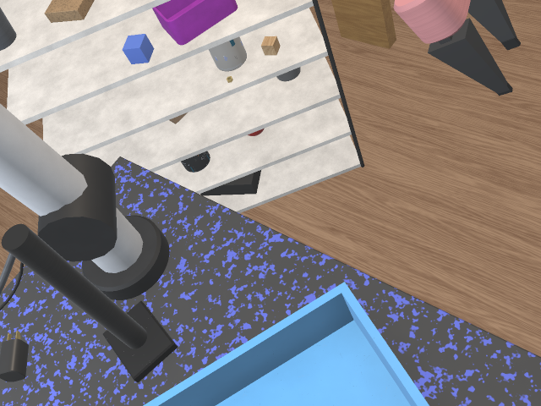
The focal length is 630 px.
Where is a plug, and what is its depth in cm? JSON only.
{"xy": [13, 359], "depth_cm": 80.0}
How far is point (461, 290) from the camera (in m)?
1.40
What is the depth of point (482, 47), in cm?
63.7
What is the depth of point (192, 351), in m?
0.76
